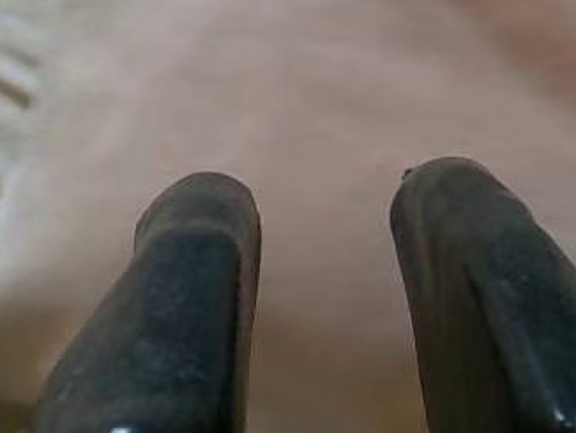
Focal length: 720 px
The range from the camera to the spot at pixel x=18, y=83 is 233 mm.
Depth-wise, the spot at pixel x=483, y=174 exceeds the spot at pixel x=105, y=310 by 23 mm.
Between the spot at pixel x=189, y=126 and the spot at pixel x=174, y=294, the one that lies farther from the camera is the spot at pixel x=189, y=126.
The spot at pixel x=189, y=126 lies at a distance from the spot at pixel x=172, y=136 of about 7 mm.
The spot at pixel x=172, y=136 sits 166 mm from the camera.
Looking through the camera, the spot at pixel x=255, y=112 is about 153 mm away.
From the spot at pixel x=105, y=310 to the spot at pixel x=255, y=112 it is 94 mm.
